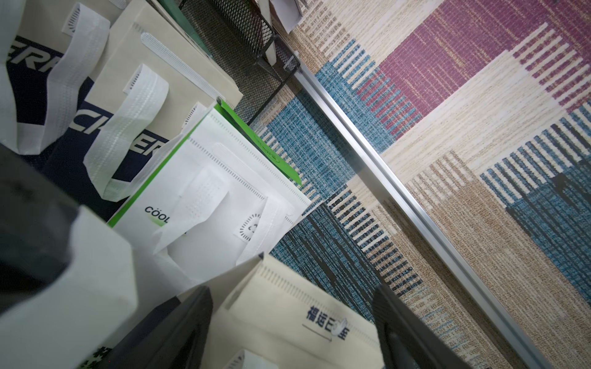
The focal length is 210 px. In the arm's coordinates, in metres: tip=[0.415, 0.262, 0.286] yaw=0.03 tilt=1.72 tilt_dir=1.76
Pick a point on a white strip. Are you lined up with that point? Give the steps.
White strip: pixel (138, 110)
Spot straight below the gripper: (293, 301)
Offset right in the image ≈ -0.153 m
Offset up in the image ≈ 0.109 m
Image right, in the arm's axes = (cos(yaw), sin(yaw)) = (cos(0.03), sin(0.03)) = (1.000, 0.030)
Image up, in the arm's axes = (-sin(yaw), cos(yaw)) = (-0.030, 1.000)
Move = offset right * image right + offset up * image up = -0.153 * (1.000, 0.030) + 0.109 * (-0.030, 1.000) = (-0.156, 0.104) m
New position = tip + move = (0.415, 0.262) + (-0.156, 0.104) = (0.259, 0.366) m
Distance to move = sqrt((-0.156)^2 + 0.104^2) = 0.187 m
Lined up (within 0.02 m)? 0.187 >= 0.02, so no
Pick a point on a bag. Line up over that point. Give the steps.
Bag: pixel (54, 51)
Spot straight below the gripper: (293, 301)
Offset right in the image ≈ -0.232 m
Offset up in the image ≈ 0.115 m
Image right, in the arm's axes = (cos(yaw), sin(yaw)) = (cos(0.03), sin(0.03)) = (1.000, 0.030)
Image up, in the arm's axes = (-sin(yaw), cos(yaw)) = (-0.030, 1.000)
Move = offset right * image right + offset up * image up = -0.232 * (1.000, 0.030) + 0.115 * (-0.030, 1.000) = (-0.235, 0.108) m
New position = tip + move = (0.415, 0.262) + (-0.235, 0.108) = (0.180, 0.370) m
Distance to move = sqrt((-0.235)^2 + 0.108^2) = 0.259 m
Lined up already (within 0.02 m)? 0.259 >= 0.02, so no
